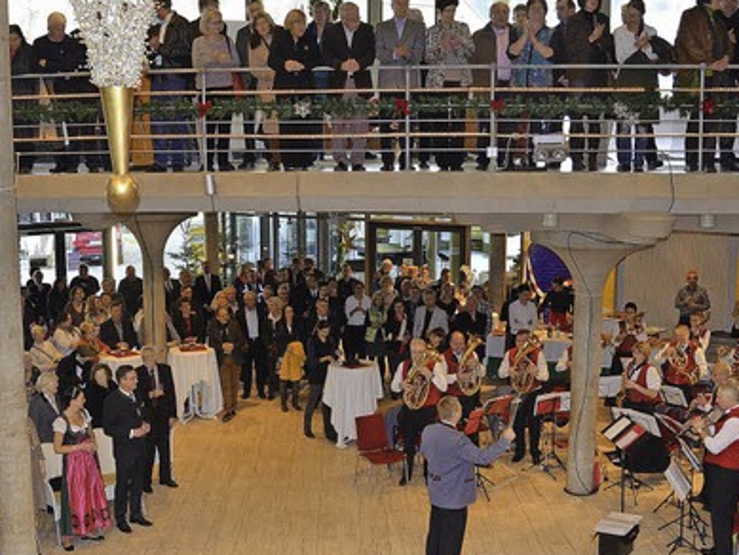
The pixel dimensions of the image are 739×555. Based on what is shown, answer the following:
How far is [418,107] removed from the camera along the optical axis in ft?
37.4

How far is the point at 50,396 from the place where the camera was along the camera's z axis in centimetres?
1062

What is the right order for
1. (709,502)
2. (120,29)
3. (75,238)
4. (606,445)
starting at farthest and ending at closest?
(75,238), (606,445), (709,502), (120,29)

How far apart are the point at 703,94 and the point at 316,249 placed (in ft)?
43.9

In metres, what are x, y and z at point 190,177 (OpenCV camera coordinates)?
(-1.93, -1.08, 12.05)

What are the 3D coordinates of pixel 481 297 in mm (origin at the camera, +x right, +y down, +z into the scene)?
(1609, 287, 16369)

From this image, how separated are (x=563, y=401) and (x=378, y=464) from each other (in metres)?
2.17

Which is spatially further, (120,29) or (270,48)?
(270,48)

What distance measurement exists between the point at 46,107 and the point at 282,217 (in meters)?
11.9

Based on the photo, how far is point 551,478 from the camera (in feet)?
43.2

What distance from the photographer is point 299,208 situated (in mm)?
11993

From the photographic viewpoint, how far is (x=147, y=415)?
1189cm

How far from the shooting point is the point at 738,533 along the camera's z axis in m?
10.5

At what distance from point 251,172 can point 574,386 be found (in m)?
4.16

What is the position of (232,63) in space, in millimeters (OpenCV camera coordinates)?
(-1498, -2342, 12270)

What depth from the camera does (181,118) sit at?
479 inches

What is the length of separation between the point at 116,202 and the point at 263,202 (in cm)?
599

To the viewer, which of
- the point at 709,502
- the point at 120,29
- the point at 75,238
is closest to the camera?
the point at 120,29

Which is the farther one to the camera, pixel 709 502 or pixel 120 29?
pixel 709 502

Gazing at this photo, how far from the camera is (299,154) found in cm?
1238

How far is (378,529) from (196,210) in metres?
3.98

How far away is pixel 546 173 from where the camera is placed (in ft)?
37.3
